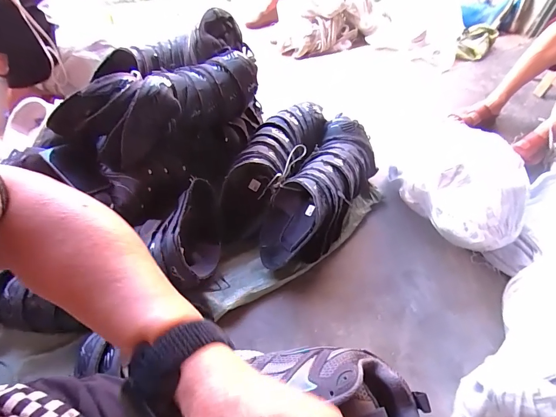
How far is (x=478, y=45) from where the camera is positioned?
184.9cm

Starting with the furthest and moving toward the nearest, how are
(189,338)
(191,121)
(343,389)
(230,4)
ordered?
(230,4)
(191,121)
(343,389)
(189,338)

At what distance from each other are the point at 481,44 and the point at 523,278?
4.958ft

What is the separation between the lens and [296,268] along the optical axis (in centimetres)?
89.7

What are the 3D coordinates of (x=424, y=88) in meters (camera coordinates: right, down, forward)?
(0.730, -0.597, 1.748)

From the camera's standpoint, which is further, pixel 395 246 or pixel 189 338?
pixel 395 246

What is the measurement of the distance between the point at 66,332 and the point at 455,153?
1092mm

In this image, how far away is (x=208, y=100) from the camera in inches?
35.14

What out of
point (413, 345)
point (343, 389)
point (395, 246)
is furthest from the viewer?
point (395, 246)

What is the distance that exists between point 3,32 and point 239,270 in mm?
1064

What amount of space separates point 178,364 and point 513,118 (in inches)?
68.88

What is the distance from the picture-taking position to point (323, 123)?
104.3cm

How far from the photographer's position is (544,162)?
50.60 inches

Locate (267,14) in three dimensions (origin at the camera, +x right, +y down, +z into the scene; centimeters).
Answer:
(-6.1, -107.8, 194.3)

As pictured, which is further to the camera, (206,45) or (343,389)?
(206,45)

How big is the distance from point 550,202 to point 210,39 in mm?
1160

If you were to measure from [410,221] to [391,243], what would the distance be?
4.34 inches

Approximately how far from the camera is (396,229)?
1.010m

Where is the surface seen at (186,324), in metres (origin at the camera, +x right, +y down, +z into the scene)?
(-0.057, 0.072, 0.215)

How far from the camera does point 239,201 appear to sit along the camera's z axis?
924mm

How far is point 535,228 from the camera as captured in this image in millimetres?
1094

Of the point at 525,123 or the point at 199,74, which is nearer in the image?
the point at 199,74

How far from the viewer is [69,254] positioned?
0.231 metres
